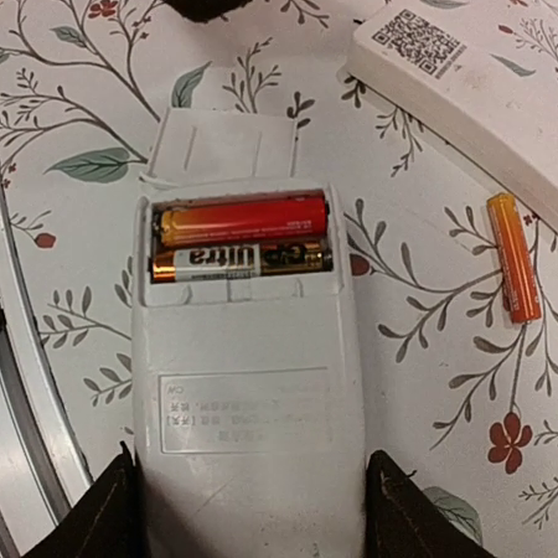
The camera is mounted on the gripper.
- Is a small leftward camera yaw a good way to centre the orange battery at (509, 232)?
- no
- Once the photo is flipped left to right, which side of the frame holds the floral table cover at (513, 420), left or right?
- left
